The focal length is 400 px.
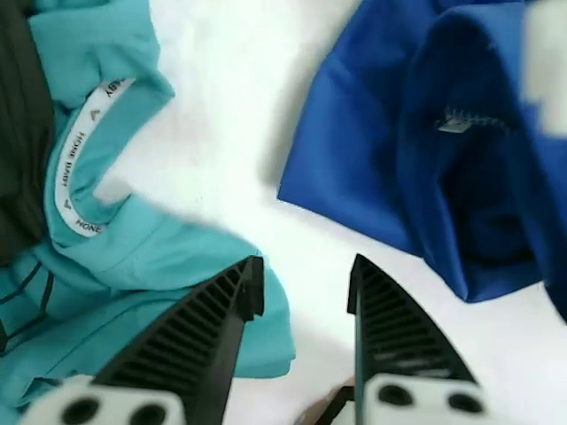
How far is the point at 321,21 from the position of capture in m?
0.174

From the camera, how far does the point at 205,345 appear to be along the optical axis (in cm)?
9.3

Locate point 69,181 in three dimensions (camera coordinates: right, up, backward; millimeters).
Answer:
(-99, 14, -186)

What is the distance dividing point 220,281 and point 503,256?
116mm

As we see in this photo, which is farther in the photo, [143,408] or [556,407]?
[556,407]

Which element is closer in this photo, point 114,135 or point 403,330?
point 403,330

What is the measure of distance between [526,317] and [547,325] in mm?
13

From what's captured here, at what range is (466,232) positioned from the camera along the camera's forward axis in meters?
0.170

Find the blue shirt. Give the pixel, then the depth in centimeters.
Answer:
(425, 150), 17.1 centimeters

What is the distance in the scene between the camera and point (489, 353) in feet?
0.754

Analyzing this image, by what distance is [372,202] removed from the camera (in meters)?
0.185

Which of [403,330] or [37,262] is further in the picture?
[37,262]

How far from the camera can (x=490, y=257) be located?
0.543 ft

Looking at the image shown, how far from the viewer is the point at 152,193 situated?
20.2 centimetres

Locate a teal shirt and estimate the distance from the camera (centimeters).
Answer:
(107, 230), 18.5 centimeters

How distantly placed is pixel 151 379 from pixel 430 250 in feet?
0.440

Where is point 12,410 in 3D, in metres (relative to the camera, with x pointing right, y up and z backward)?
(-0.145, -0.107, -0.214)

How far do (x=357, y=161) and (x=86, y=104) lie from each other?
0.123 meters

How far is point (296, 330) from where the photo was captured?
0.748 ft
